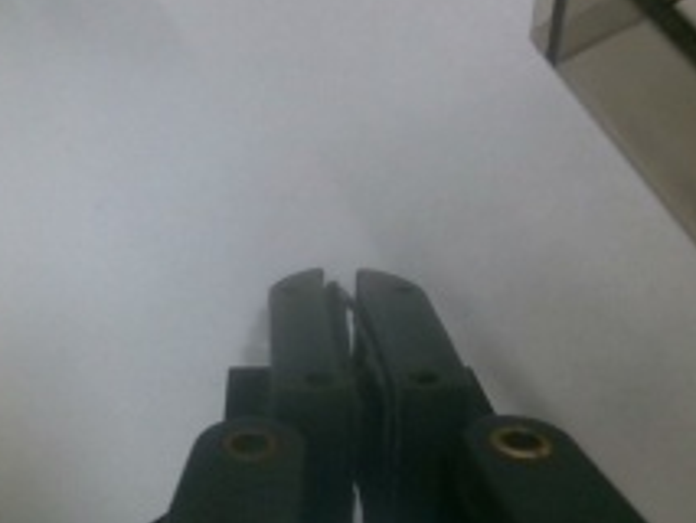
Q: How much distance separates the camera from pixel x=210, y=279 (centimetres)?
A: around 18.3 cm
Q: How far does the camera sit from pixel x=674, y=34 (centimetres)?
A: around 8.7 cm
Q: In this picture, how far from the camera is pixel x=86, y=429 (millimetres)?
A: around 170 mm
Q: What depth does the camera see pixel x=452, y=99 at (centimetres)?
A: around 19.8 cm
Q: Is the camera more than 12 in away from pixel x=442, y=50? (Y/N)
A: N
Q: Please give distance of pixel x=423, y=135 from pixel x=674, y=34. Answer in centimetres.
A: around 10.9 cm
